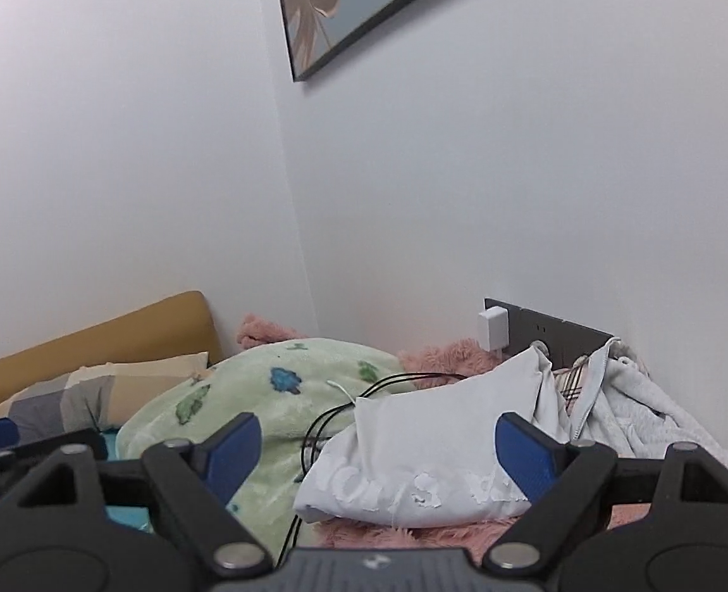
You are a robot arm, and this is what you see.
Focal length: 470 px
Does point (427, 396) fall at a range of less than 99 centimetres from the camera?
yes
Distance of point (615, 365) from the lens?
approximately 44.2 centimetres
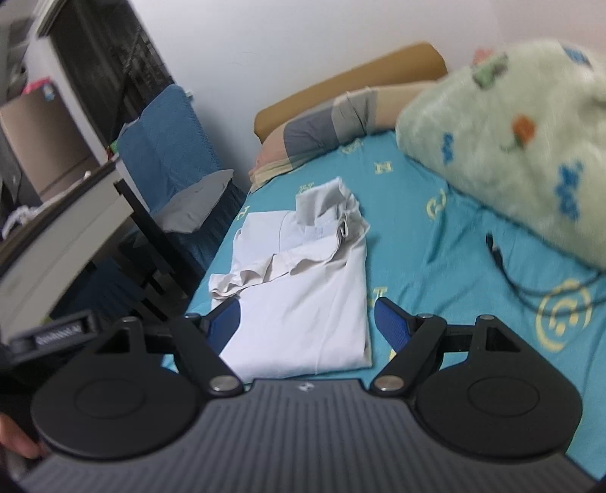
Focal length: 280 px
Does point (509, 164) fall at a range of less than 17 centimetres from the camera?
no
Distance of point (321, 13) from the lens?
approximately 90.6 centimetres
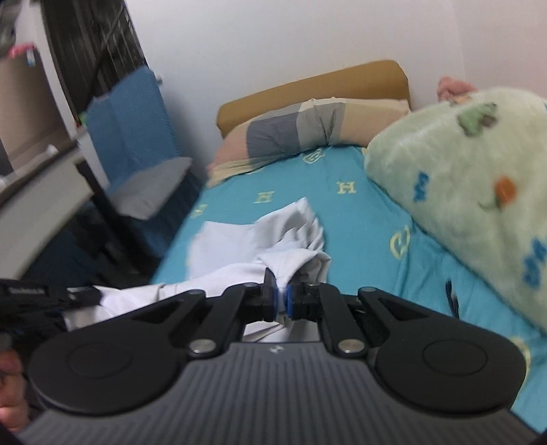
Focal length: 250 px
Does point (336, 103) fall at a range of less than 41 centimetres from the camera?
no
Distance of point (73, 104) from the lens?
approximately 133.5 centimetres
